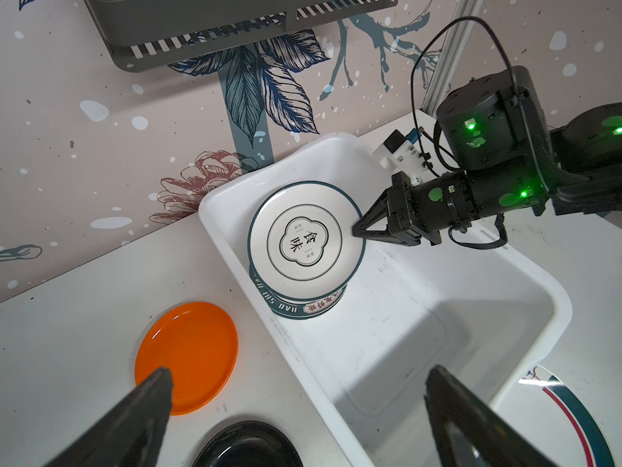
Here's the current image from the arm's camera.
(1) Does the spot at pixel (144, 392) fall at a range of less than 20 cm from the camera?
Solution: yes
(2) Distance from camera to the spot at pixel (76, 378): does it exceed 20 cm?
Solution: yes
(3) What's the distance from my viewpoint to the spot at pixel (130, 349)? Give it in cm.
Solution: 41.1
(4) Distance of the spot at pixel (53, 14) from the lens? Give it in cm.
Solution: 29.9
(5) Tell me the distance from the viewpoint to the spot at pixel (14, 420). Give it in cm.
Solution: 35.2
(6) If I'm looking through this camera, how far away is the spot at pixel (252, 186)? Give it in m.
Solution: 0.442
